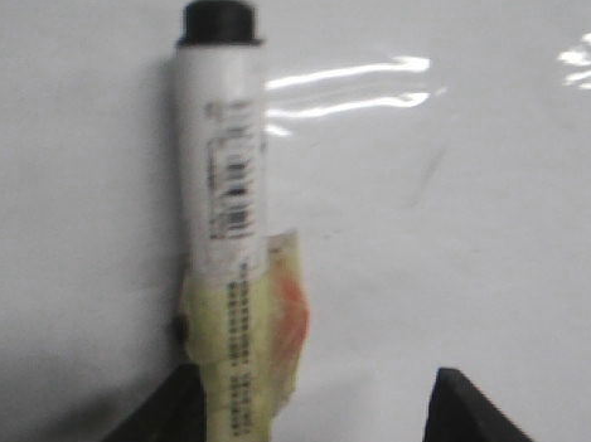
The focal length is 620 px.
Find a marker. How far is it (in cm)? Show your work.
Pixel: (224, 273)
Opposite edges: (186, 280), (269, 277)
Size in the image = sqrt((269 - 186)^2 + (280 - 277)^2) = 83 px
Real size: about 1.5 cm
Depth = focal length * real size / size in the image = 620 * 1.5 / 83 = 11.2 cm
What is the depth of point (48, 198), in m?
0.132
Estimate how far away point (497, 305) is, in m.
0.169
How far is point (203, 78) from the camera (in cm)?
10.0
